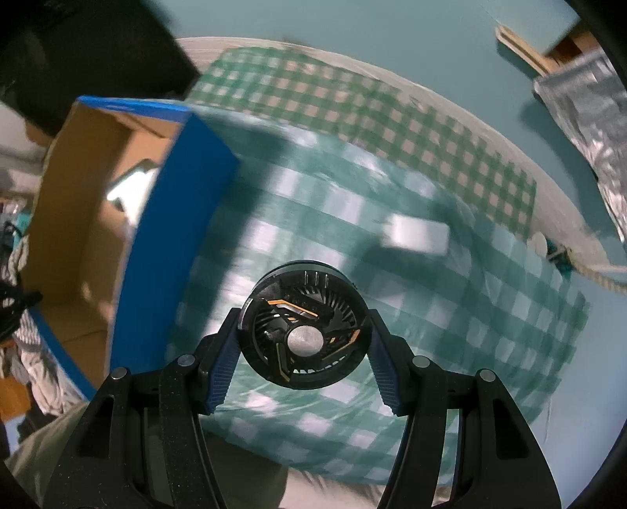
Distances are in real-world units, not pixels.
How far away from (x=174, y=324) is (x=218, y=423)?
0.14m

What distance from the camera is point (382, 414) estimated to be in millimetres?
221

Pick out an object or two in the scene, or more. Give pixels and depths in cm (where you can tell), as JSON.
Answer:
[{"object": "box", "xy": [173, 212], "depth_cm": 17.0}, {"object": "rope", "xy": [598, 277]}, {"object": "white rectangular block", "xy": [415, 237], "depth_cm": 17.7}, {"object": "green checked cloth", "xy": [451, 313], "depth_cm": 21.6}, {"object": "round black fan", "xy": [304, 327], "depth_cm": 9.8}, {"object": "silver foil bag", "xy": [588, 106]}]

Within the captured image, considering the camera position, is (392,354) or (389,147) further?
(389,147)

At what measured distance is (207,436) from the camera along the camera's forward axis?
0.23m

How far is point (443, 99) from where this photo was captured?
0.48 metres

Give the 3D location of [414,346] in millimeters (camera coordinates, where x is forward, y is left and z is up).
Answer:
(220, -115, -97)

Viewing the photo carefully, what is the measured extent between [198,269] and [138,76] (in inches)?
34.31

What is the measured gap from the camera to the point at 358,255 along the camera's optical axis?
0.23 m

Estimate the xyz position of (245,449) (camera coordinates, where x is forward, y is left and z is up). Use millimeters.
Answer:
(233, 76, -259)

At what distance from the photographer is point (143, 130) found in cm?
23.4

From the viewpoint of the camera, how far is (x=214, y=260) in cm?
24.0

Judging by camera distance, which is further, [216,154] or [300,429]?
[300,429]

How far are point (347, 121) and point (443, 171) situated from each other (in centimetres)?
28.4

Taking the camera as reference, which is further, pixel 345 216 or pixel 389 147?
pixel 389 147

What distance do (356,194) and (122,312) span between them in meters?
0.23

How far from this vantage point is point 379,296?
0.736ft

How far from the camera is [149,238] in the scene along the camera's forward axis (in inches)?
6.03
